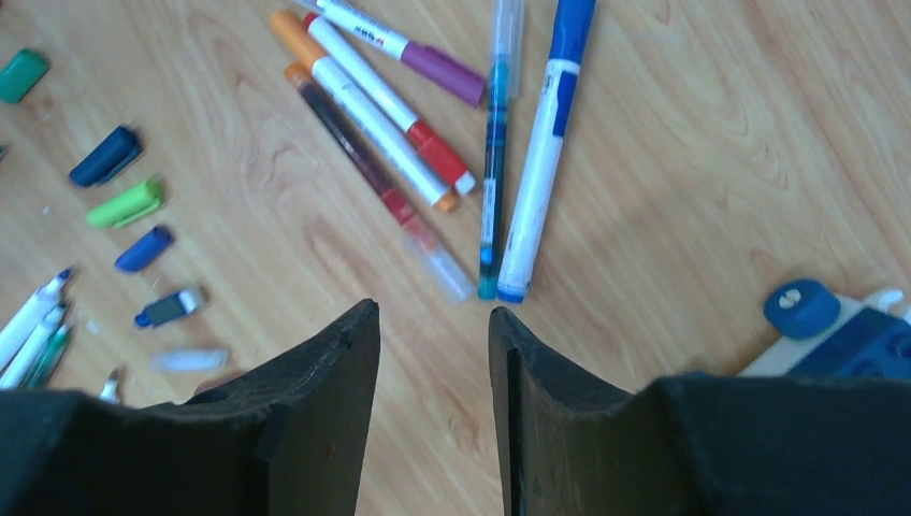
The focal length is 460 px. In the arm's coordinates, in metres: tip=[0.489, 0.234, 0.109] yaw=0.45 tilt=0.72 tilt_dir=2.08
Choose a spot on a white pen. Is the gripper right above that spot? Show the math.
White pen: at (45, 298)
Going straight down, the gripper lands at: (450, 265)
Error right in the image: about -0.229 m
Error up in the image: about -0.021 m
Image right, in the arm's axes = (cos(yaw), sin(yaw)) = (cos(0.45), sin(0.45)) = (0.900, 0.435)
Image up, in the arm's axes = (-sin(yaw), cos(yaw)) = (-0.435, 0.900)
Move = error right * image right + error up * image up = -0.229 * (0.900, 0.435) + (-0.021) * (-0.435, 0.900) = (-0.197, -0.119) m
New position = tip + move = (0.489, 0.234) + (-0.197, -0.119) = (0.292, 0.115) m
Length of the move = sqrt((-0.197)^2 + (-0.119)^2) = 0.230 m
Lined up (within 0.02 m)? 0.230 >= 0.02, so no
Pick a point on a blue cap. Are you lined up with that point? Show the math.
Blue cap: at (574, 43)
Going straight down, the gripper lands at: (450, 265)
Error right in the image: about 0.055 m
Error up in the image: about 0.099 m
Image right, in the arm's axes = (cos(yaw), sin(yaw)) = (cos(0.45), sin(0.45)) = (0.900, 0.435)
Image up, in the arm's axes = (-sin(yaw), cos(yaw)) = (-0.435, 0.900)
Move = error right * image right + error up * image up = 0.055 * (0.900, 0.435) + 0.099 * (-0.435, 0.900) = (0.006, 0.113) m
New position = tip + move = (0.489, 0.234) + (0.006, 0.113) = (0.495, 0.347) m
Length of the move = sqrt(0.006^2 + 0.113^2) = 0.113 m
Lined up (within 0.02 m)? 0.113 >= 0.02, so no
